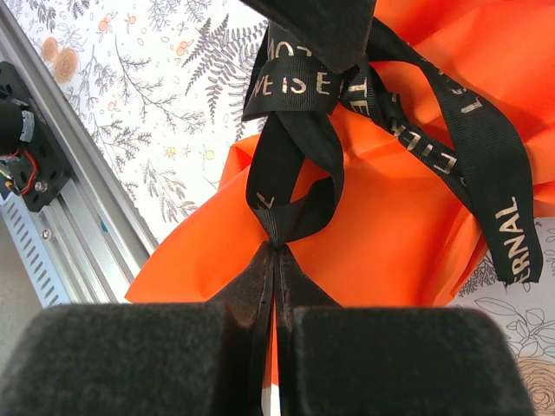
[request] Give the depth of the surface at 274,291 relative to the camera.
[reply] Around 9 cm.
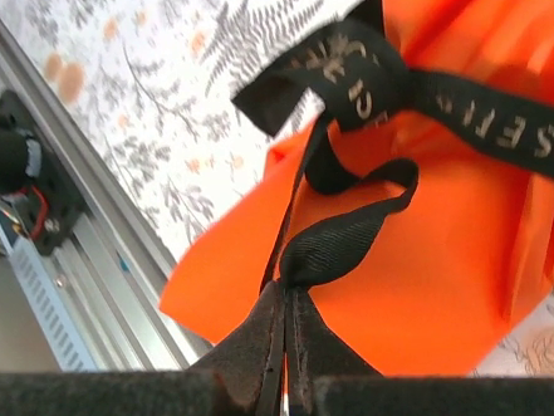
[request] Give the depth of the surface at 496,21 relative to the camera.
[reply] Around 20 cm.
